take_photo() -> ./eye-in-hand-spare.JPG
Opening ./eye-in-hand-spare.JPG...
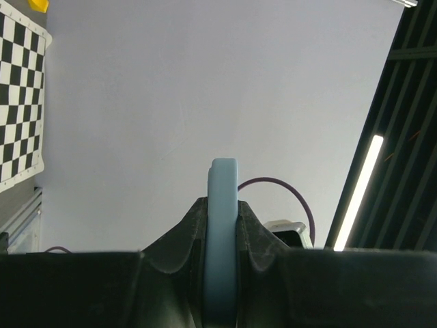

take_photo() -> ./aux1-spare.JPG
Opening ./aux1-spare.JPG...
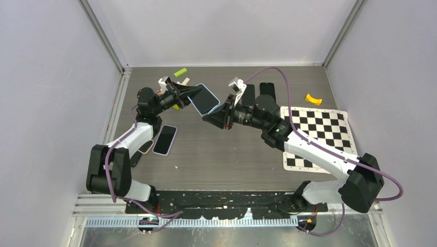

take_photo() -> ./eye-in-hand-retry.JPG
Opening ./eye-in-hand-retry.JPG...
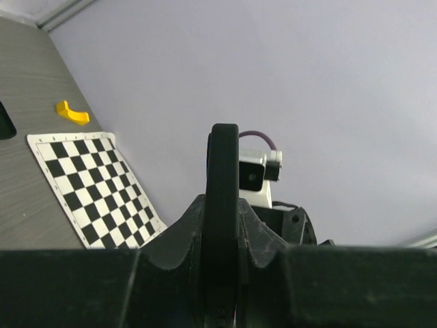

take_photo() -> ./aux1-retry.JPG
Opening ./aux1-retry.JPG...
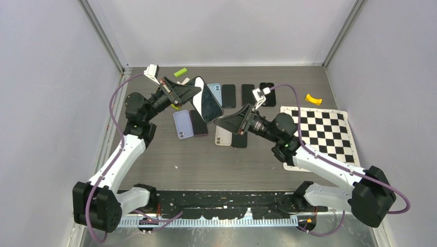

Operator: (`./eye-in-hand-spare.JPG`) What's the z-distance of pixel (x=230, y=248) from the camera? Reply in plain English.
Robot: From where the picture was taken, pixel (x=230, y=248) is about 10.0 centimetres away.
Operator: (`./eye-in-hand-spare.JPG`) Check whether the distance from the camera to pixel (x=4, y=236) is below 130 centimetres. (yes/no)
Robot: yes
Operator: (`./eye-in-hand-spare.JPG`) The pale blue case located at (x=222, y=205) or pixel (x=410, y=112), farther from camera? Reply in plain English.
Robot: As for the pale blue case located at (x=222, y=205) and pixel (x=410, y=112), the farther away is pixel (x=410, y=112).
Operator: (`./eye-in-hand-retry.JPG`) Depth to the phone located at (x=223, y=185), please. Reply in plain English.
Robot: Relative to the camera, the phone located at (x=223, y=185) sits at a depth of 11.2 centimetres.
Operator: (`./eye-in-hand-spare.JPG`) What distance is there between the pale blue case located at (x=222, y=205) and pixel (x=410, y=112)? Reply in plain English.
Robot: The pale blue case located at (x=222, y=205) and pixel (x=410, y=112) sit about 251.8 centimetres from each other.
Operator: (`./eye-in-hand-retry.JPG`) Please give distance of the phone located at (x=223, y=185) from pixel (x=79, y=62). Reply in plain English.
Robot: The Euclidean distance from the phone located at (x=223, y=185) to pixel (x=79, y=62) measures 87.7 centimetres.
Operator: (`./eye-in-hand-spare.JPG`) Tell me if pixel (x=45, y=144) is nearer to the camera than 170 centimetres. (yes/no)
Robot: yes
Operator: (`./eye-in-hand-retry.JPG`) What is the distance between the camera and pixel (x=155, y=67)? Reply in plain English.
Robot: From the lens, pixel (x=155, y=67) is about 81.8 centimetres away.
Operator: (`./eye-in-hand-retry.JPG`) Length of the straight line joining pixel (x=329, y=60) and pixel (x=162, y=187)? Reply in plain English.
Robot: Taking depth into account, pixel (x=329, y=60) and pixel (x=162, y=187) are 59.0 centimetres apart.
